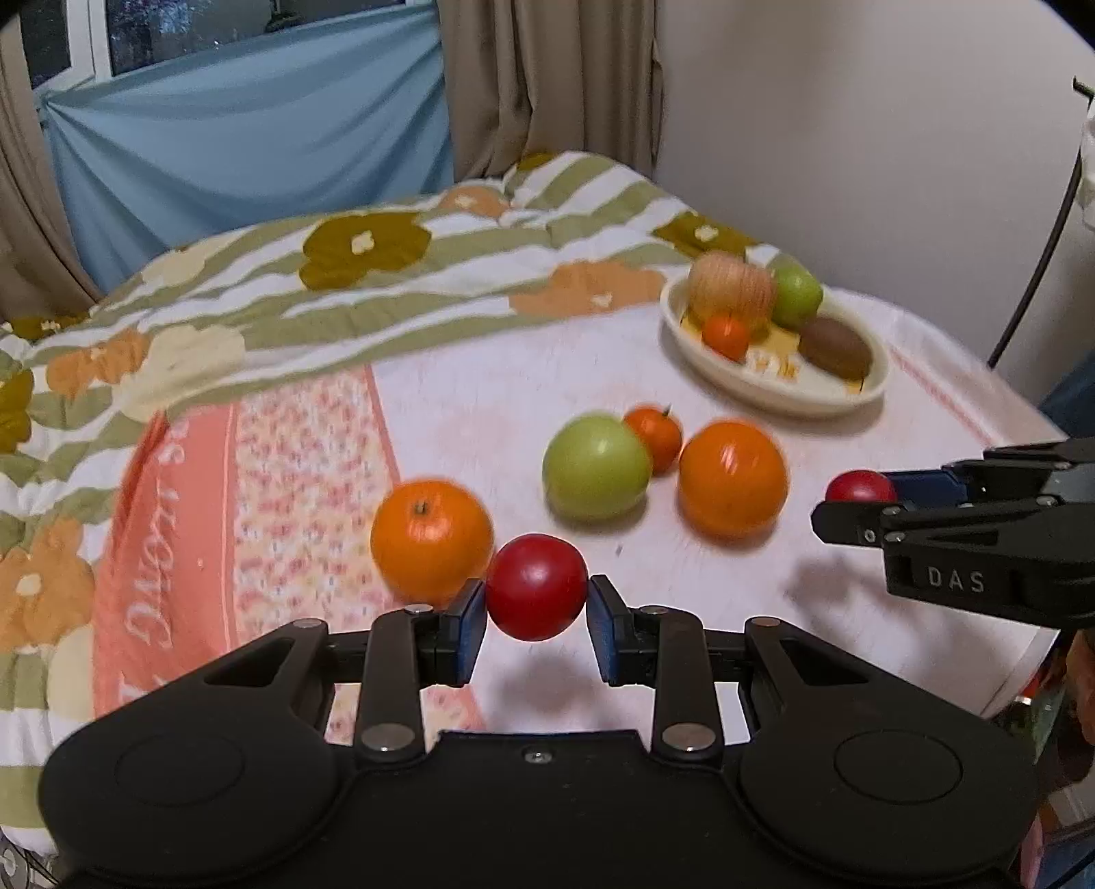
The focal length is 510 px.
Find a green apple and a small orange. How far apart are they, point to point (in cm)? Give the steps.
Green apple: pixel (599, 467), depth ≈ 24.4 cm
Small orange: pixel (431, 538), depth ≈ 21.7 cm
Gap across the image ≈ 8.2 cm
Depth gap = 24.4 - 21.7 = 2.7 cm
Total distance = √(gap across the image² + depth gap²) = √(8.2² + 2.7²) = 8.6 cm
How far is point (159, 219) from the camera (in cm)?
99.5
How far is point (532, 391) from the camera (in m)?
0.34
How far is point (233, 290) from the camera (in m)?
0.81
